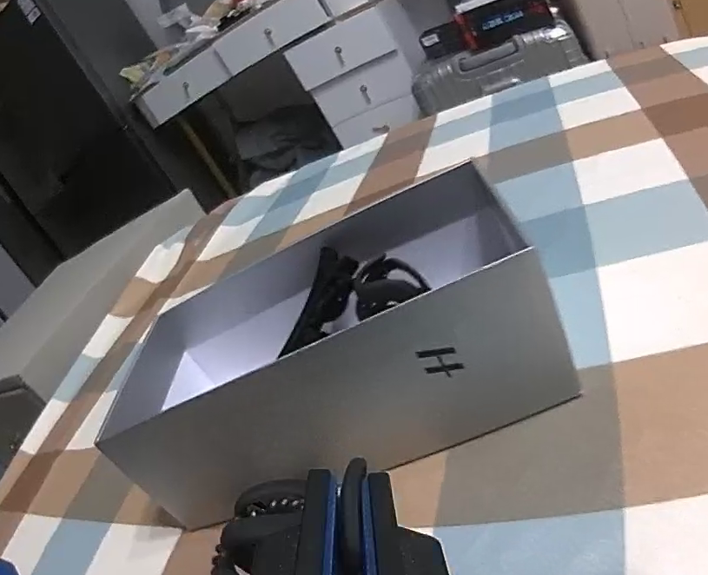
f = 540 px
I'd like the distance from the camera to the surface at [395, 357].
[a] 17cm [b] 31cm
[a]
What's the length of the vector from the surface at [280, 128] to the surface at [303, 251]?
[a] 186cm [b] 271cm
[a]
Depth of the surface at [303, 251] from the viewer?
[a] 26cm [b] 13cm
[a]
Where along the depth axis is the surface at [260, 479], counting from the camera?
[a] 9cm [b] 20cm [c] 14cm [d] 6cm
[b]
